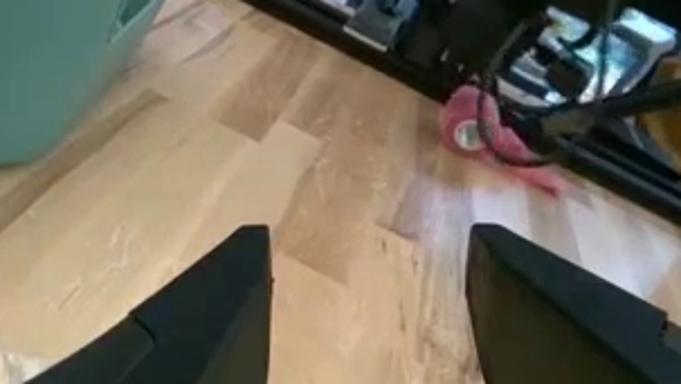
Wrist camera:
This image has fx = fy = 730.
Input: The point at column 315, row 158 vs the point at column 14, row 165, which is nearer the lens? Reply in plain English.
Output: Between the point at column 315, row 158 and the point at column 14, row 165, the lens is nearest to the point at column 14, row 165.
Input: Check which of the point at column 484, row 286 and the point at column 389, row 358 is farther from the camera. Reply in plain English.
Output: Of the point at column 484, row 286 and the point at column 389, row 358, the one sitting further away is the point at column 389, row 358.
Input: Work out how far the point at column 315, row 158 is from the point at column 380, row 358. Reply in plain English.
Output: Measured point to point, the point at column 315, row 158 and the point at column 380, row 358 are 7.4 inches apart.
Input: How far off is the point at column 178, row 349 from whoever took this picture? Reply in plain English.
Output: The camera's distance to the point at column 178, row 349 comes out to 2.7 inches.
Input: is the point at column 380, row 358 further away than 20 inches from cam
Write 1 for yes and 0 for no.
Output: 0
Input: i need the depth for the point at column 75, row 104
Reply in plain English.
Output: From the lens, the point at column 75, row 104 is about 14.3 inches away.
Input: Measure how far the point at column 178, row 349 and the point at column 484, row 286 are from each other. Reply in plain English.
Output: Measured point to point, the point at column 178, row 349 and the point at column 484, row 286 are 1.8 inches apart.
